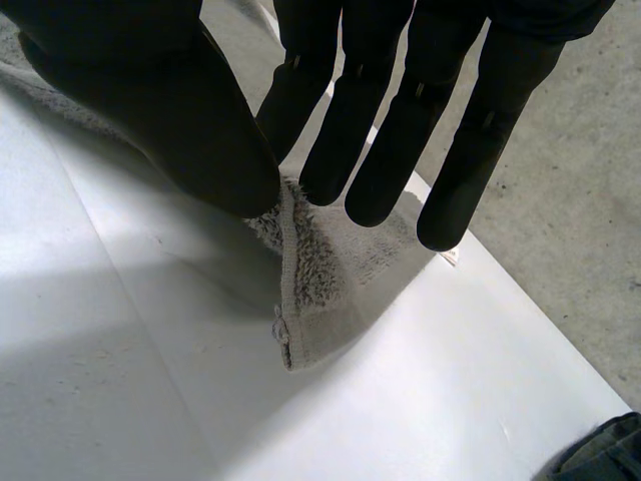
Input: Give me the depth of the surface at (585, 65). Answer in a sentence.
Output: Looking through the camera, the surface at (585, 65) is about 50.5 centimetres away.
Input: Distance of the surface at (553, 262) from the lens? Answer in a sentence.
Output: From the viewpoint of this photo, the surface at (553, 262) is 54.0 centimetres away.
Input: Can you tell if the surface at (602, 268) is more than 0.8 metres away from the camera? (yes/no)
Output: no
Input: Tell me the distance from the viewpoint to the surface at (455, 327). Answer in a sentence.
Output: The surface at (455, 327) sits 29.0 centimetres from the camera.
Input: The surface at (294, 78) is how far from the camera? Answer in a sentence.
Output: The surface at (294, 78) appears at a camera distance of 13.3 centimetres.
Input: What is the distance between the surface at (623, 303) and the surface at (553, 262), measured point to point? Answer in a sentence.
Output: The surface at (553, 262) lies at a distance from the surface at (623, 303) of about 9.2 centimetres.
